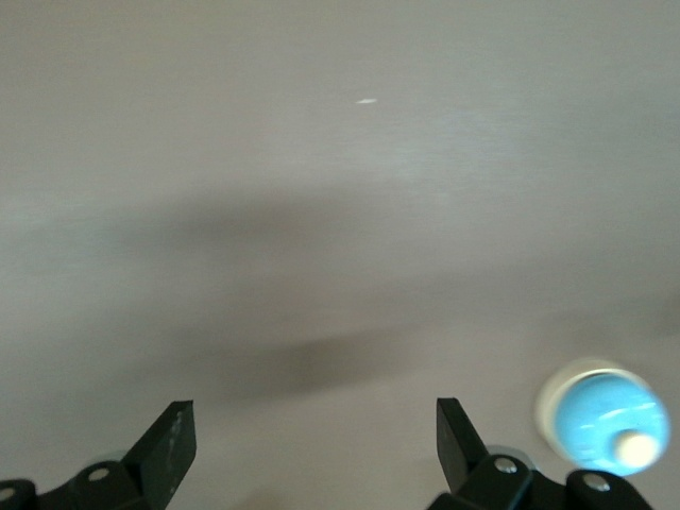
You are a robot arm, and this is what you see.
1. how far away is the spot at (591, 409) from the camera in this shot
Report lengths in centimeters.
23.0 centimeters
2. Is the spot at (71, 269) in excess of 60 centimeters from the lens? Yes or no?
no
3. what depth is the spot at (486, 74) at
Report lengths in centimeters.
22.6 centimeters
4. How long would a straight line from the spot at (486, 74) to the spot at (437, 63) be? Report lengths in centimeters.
2.8 centimeters
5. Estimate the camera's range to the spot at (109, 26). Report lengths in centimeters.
22.0 centimeters
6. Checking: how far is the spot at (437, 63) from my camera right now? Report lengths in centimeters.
22.5 centimeters
